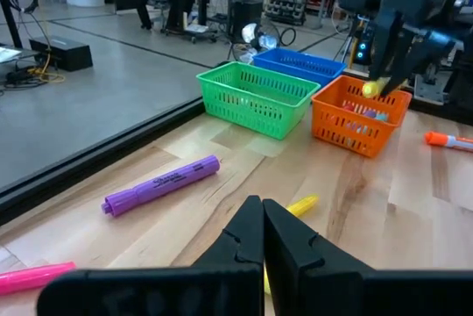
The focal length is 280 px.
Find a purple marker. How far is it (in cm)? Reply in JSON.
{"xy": [162, 183], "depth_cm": 26.6}
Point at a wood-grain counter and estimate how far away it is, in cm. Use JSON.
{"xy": [412, 229], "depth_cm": 27.0}
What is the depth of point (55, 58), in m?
2.62
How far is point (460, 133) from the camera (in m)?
0.46
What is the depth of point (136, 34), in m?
3.95
